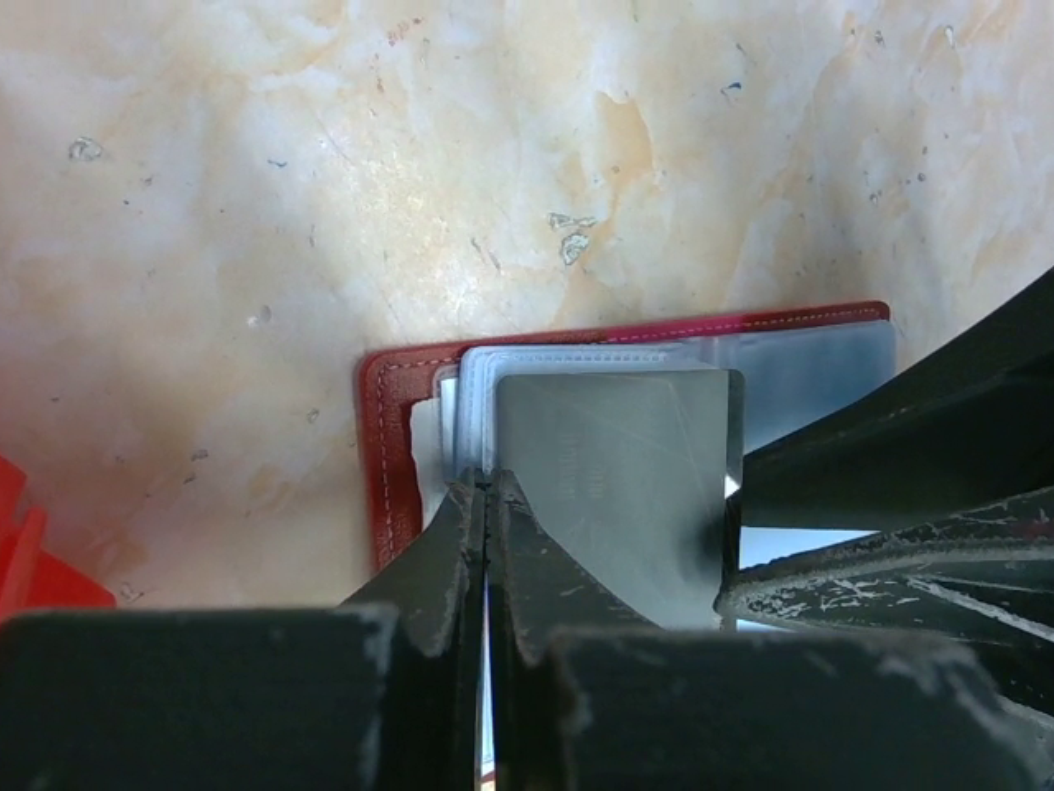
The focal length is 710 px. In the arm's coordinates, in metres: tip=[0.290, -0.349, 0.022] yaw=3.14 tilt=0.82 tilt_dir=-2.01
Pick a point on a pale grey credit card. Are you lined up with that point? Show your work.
Pale grey credit card: at (618, 444)
Where the gripper would land if lowered vertically: (468, 476)
Error right in the picture ≈ 0.029 m
Error up in the picture ≈ 0.007 m
Picture right, in the arm's axes = (cos(yaw), sin(yaw)) = (cos(3.14), sin(3.14)) = (-1.000, 0.002)
Picture up, in the arm's axes = (-sin(yaw), cos(yaw)) = (-0.002, -1.000)
Move = error right * picture right + error up * picture up = 0.029 * (-1.000, 0.002) + 0.007 * (-0.002, -1.000) = (-0.029, -0.007) m
Goal = tip + move = (0.290, -0.349) + (-0.029, -0.007) = (0.261, -0.356) m
Distance to move = sqrt((-0.029)^2 + (-0.007)^2) = 0.030 m
Lined up (within 0.02 m)? 0.030 >= 0.02, so no
